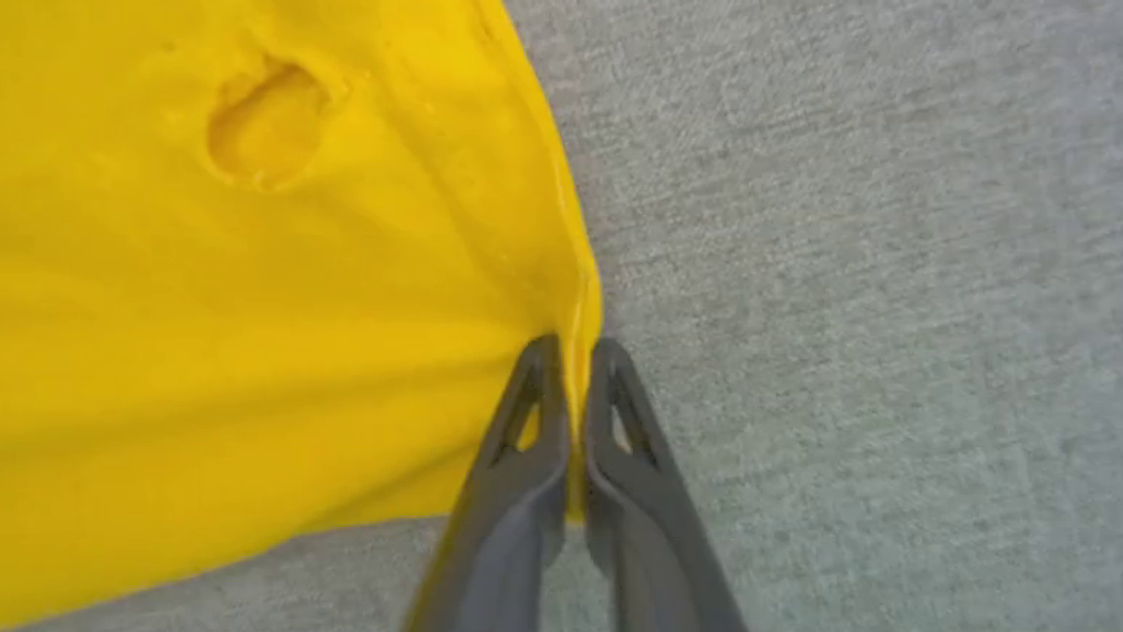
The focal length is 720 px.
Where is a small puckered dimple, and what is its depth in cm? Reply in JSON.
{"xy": [266, 118], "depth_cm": 10.4}
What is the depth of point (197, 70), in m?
0.103
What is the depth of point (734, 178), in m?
0.096
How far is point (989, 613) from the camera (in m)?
0.097
